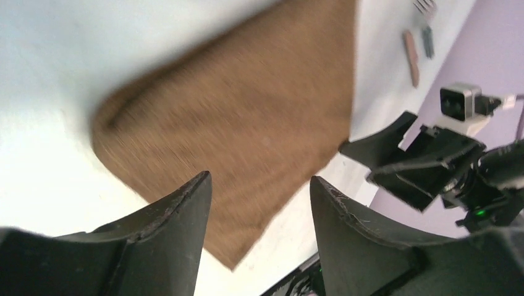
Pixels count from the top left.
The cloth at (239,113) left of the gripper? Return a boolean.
true

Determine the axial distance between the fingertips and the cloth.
7.0 centimeters

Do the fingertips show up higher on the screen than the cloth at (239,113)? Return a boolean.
false

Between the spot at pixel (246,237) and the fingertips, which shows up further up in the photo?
the fingertips

